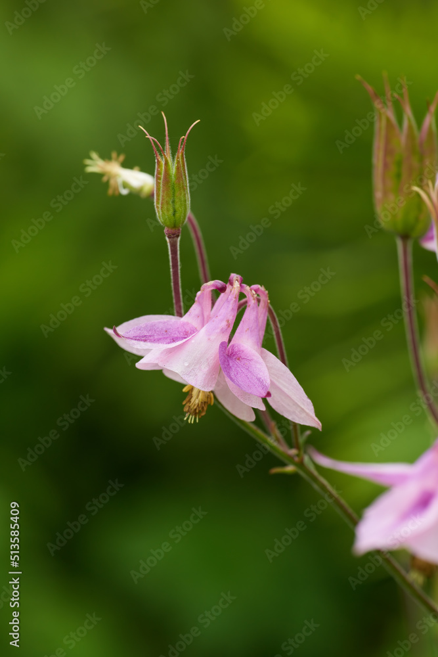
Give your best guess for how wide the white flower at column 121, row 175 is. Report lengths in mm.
Around 10 millimeters

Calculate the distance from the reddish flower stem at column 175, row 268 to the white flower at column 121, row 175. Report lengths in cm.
Around 4.1 centimeters

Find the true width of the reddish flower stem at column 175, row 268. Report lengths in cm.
Around 0.2 centimeters

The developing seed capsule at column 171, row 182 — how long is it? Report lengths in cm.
Around 2.5 centimeters

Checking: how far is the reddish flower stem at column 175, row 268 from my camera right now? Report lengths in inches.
Around 8.5 inches

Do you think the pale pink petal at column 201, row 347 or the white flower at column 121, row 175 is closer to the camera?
The pale pink petal

